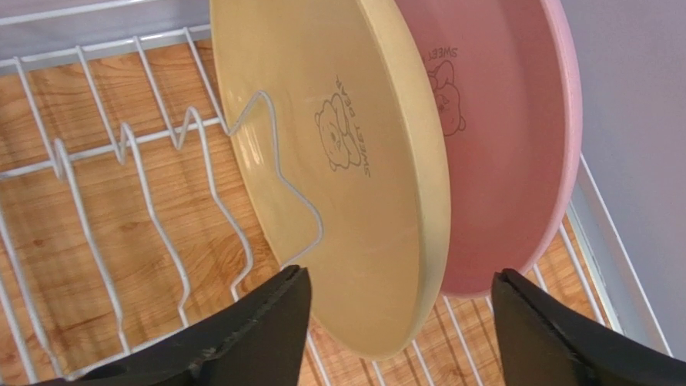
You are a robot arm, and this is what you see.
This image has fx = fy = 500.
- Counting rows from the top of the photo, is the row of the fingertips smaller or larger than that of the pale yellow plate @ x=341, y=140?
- The row number is larger for the fingertips.
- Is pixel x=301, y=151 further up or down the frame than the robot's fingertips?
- Pixel x=301, y=151 is further up in the frame.
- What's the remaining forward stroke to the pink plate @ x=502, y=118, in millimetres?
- The remaining forward travel before the fingers are even with the pink plate @ x=502, y=118 is 83 millimetres.
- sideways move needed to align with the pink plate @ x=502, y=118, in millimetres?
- The off-center distance of the pink plate @ x=502, y=118 from the gripper centerline is 44 millimetres right.
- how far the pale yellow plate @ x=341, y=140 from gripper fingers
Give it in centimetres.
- The pale yellow plate @ x=341, y=140 sits 9.2 centimetres from the gripper's fingertips.
